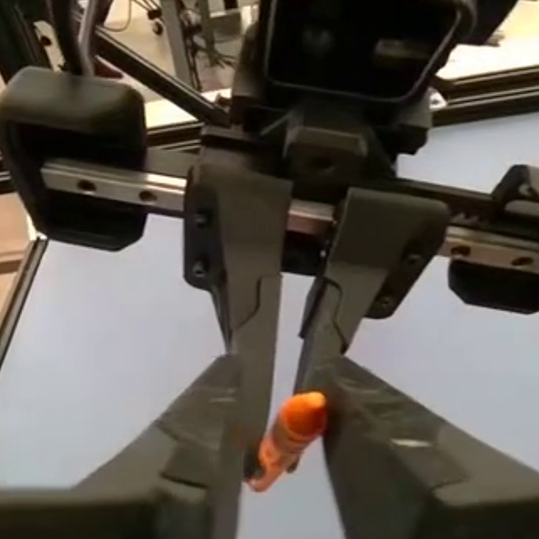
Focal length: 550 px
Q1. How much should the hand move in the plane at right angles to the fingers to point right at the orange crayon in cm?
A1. Right: 0.3 cm, down: 0.2 cm

